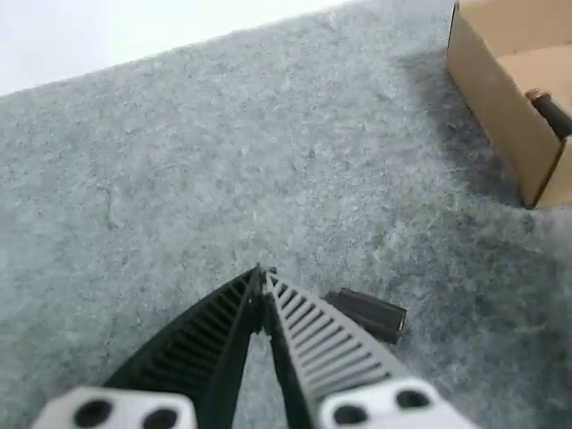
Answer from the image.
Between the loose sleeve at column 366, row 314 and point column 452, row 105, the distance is 18.0 cm.
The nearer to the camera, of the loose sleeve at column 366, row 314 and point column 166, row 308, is the loose sleeve at column 366, row 314.
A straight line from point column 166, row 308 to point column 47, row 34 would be 30.8 cm long.
